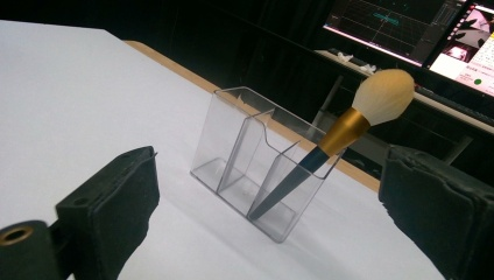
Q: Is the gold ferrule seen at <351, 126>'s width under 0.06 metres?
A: yep
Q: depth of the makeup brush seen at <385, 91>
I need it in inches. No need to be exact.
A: ~8 inches
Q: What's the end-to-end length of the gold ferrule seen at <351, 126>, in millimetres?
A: ~45 millimetres
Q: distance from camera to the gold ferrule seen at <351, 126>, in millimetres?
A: ~223 millimetres
